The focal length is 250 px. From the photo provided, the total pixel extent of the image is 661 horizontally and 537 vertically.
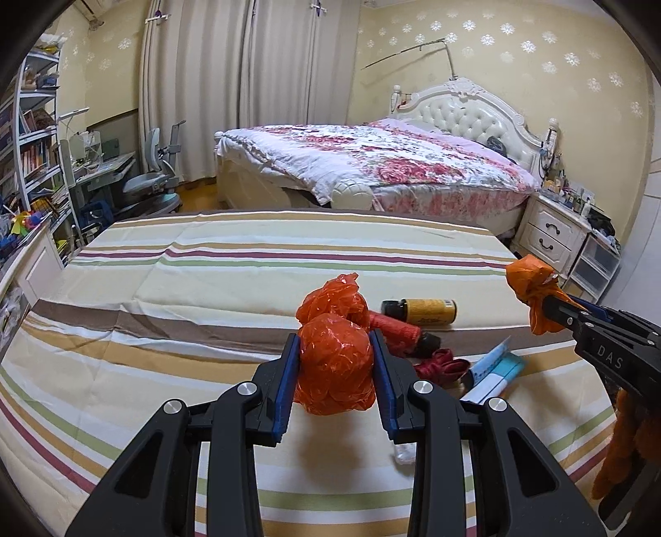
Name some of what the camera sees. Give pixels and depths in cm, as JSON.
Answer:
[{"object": "striped bed sheet", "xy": [186, 289], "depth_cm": 24.4}, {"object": "crumpled red plastic bag", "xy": [334, 367], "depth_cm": 9.7}]

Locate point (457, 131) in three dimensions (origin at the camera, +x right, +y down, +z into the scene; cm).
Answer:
(117.8, -139.6, 192.7)

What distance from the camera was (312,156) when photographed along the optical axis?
675 millimetres

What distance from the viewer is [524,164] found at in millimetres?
1518

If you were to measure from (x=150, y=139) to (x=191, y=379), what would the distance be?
2147 millimetres

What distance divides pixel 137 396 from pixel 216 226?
11.21 inches

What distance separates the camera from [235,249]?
1.022 ft

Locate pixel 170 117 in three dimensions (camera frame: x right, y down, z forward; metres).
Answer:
(-1.621, -1.592, 1.748)

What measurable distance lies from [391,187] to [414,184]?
0.10m

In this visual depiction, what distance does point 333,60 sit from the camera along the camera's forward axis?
2223 mm

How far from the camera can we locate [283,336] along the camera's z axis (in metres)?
0.21

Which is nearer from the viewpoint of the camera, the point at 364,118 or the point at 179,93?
the point at 179,93

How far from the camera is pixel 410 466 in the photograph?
127mm

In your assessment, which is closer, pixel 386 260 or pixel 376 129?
pixel 386 260

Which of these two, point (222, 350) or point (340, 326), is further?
point (222, 350)

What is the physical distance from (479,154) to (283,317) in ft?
6.17

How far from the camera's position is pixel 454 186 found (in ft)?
2.63

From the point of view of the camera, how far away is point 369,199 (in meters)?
0.54
